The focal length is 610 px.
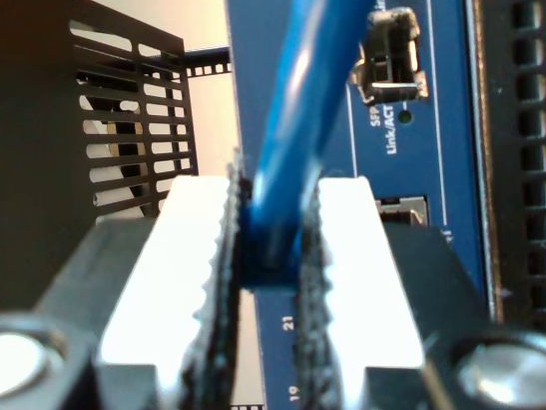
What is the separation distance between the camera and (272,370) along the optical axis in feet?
0.41

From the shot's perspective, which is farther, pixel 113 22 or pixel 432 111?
pixel 113 22

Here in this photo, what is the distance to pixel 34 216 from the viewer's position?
0.31 meters

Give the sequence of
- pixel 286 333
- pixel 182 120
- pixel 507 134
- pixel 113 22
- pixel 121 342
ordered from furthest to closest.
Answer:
pixel 182 120, pixel 113 22, pixel 286 333, pixel 507 134, pixel 121 342

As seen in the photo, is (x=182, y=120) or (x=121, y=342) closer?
(x=121, y=342)

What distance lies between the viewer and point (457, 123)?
0.360 ft

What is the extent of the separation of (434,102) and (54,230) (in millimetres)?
261

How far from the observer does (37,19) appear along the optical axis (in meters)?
0.32

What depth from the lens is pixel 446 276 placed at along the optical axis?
0.08 meters

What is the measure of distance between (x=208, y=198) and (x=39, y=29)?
0.868 ft

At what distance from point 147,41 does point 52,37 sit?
13.7 centimetres

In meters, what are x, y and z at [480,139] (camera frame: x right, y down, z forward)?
(0.036, -0.011, 0.104)

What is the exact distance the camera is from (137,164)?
1.413 feet

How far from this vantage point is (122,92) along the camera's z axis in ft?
1.35

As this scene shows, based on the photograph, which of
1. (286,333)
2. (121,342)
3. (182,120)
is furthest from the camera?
(182,120)

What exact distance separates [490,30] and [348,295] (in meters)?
0.05

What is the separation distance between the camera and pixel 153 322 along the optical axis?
2.74 inches

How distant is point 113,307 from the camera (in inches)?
2.84

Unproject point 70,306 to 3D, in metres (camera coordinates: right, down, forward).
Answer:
(-0.024, 0.012, 0.072)

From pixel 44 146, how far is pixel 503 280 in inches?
10.71

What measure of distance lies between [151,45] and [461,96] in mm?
397

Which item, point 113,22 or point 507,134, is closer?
point 507,134

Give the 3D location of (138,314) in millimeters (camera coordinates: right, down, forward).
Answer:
(-16, 13, 71)
